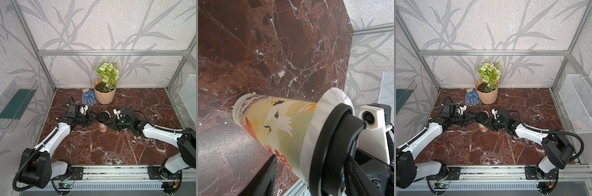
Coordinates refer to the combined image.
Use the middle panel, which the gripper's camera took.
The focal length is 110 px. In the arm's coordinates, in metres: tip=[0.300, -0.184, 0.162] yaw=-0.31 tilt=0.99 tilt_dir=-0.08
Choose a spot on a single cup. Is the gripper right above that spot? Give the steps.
Single cup: pixel (280, 125)
Spot straight below the gripper: (248, 126)
Error right in the picture ≈ -0.004 m
Error up in the picture ≈ 0.024 m
Picture right, in the arm's axes = (cos(yaw), sin(yaw)) = (cos(-0.31), sin(-0.31)) = (0.952, -0.305)
Picture up, in the arm's axes = (-sin(yaw), cos(yaw)) = (0.305, 0.952)
Move = error right × picture right + error up × picture up = -0.004 × (0.952, -0.305) + 0.024 × (0.305, 0.952) = (0.004, 0.024) m
Goal = tip + move = (0.300, -0.184) + (0.004, 0.024) = (0.304, -0.160) m
Distance to move = √(0.004² + 0.024²) = 0.024 m
Lined up (within 0.02 m)? 0.024 ≥ 0.02, so no
